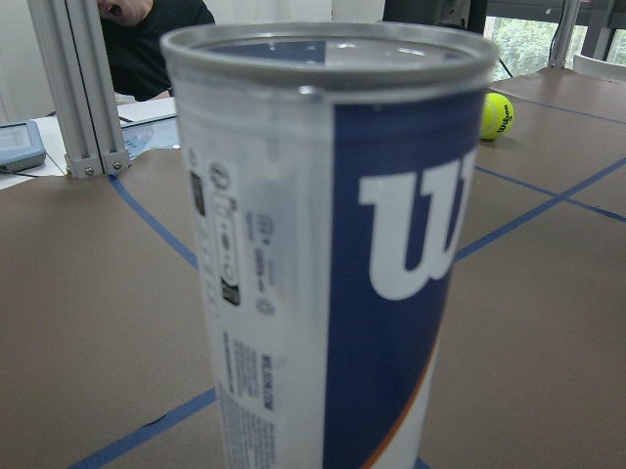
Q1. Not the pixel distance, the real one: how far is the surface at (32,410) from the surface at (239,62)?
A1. 27.4 centimeters

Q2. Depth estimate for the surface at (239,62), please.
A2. 8.2 centimeters

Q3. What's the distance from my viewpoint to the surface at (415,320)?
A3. 11.1 centimeters

